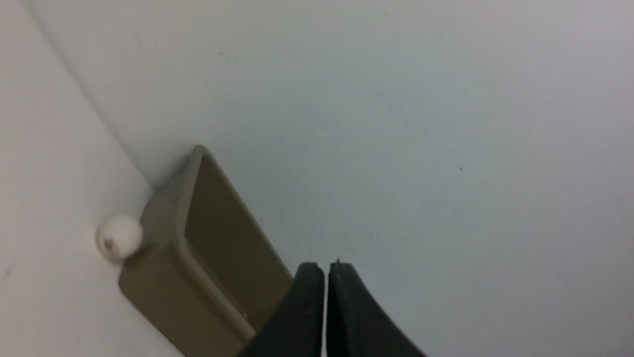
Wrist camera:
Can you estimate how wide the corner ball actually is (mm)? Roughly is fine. The corner ball measures 46 mm across.
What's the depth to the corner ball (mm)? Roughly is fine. Looking through the camera, the corner ball is about 431 mm away.
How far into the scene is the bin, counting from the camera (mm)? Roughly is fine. From the viewpoint of this photo, the bin is 408 mm away.
